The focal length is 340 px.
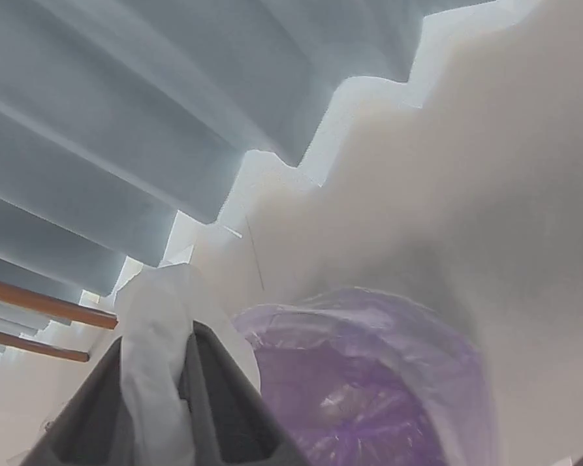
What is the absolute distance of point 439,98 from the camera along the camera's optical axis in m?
0.484

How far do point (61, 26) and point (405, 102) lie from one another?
1.698 ft

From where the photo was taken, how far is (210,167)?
0.572 meters

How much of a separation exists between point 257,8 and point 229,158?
0.890 feet

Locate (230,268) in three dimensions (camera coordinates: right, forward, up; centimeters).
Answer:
(-10.4, 59.8, -6.4)

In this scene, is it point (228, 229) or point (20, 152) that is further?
point (228, 229)

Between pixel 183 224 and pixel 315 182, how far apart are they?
299mm

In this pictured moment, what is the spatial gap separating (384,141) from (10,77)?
536 mm

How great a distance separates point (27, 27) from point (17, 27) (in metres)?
0.013

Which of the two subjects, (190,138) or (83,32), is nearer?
(83,32)

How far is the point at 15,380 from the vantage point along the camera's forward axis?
85.2cm

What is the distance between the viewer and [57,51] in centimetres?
31.9

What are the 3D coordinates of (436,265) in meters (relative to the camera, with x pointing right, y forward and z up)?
(0.178, 0.428, -0.043)

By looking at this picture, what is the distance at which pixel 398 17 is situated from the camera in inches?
16.96

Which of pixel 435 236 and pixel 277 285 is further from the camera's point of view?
pixel 277 285

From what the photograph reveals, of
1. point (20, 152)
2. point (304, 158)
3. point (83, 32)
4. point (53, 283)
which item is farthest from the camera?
point (53, 283)

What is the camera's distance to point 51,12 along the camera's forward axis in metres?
0.292

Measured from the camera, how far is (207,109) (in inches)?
18.45

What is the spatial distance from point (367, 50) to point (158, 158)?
35.8 centimetres

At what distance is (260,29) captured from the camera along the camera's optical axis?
0.415 m

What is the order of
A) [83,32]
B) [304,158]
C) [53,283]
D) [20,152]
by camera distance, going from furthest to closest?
1. [53,283]
2. [304,158]
3. [20,152]
4. [83,32]

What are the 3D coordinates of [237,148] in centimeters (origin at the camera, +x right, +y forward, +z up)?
(-9.3, 60.0, 15.2)

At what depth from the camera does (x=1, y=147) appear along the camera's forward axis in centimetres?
38.0
